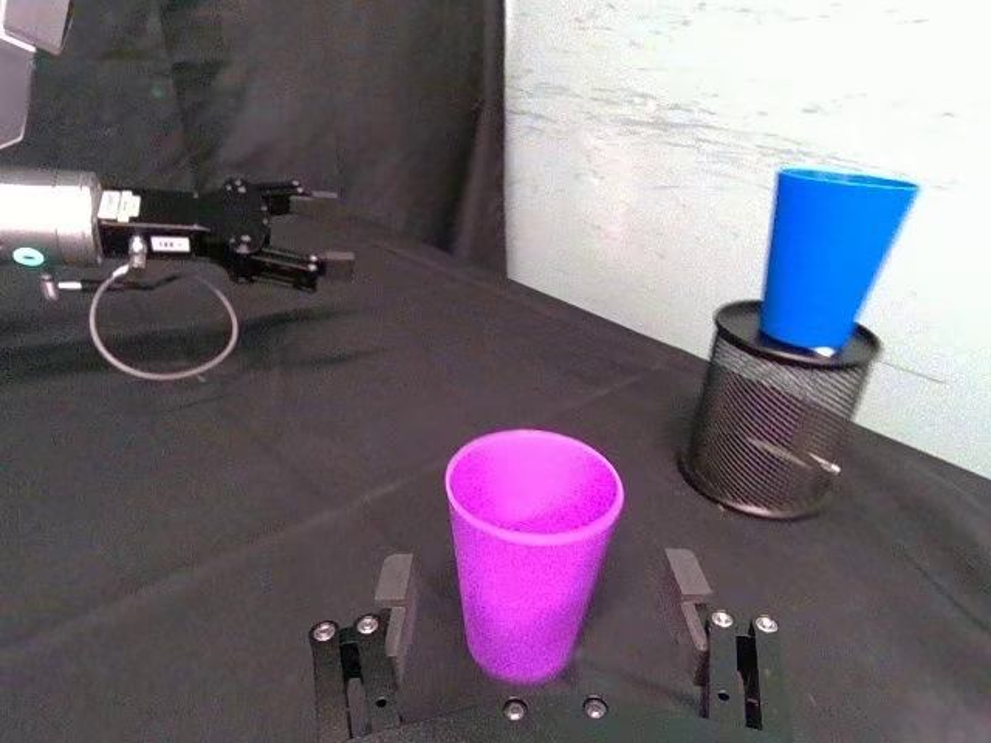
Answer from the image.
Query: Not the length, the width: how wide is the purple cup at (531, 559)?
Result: Best guess: 5.4 cm.
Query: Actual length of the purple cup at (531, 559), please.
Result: I'd put the purple cup at (531, 559) at 9.3 cm.
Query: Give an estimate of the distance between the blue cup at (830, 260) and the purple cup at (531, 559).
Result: Approximately 20.8 cm.
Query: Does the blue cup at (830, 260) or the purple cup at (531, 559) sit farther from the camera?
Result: That's the blue cup.
